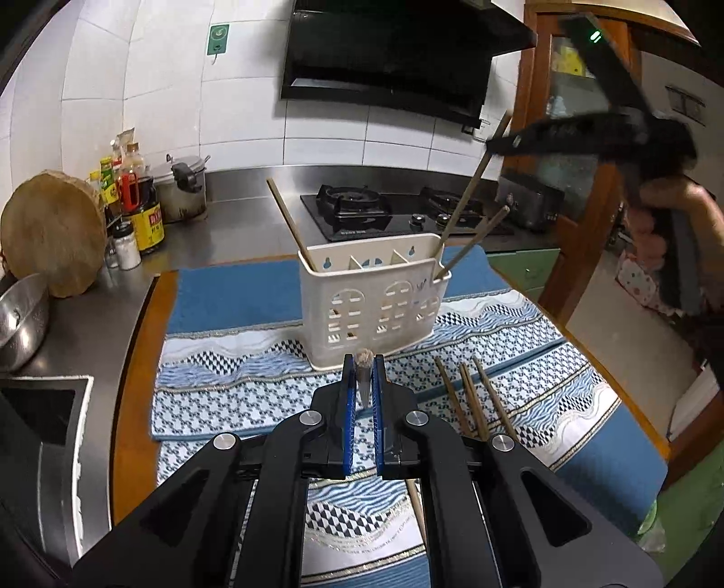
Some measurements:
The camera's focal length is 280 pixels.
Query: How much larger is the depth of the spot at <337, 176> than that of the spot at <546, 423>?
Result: About 76.5 cm
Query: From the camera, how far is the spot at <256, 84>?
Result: About 73.7 cm
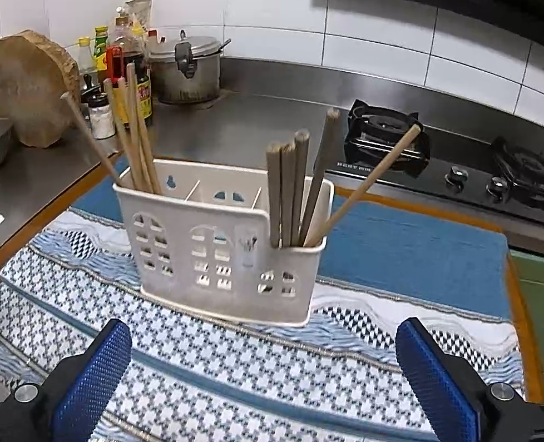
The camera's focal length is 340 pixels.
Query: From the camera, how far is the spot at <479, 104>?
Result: About 88.4 cm
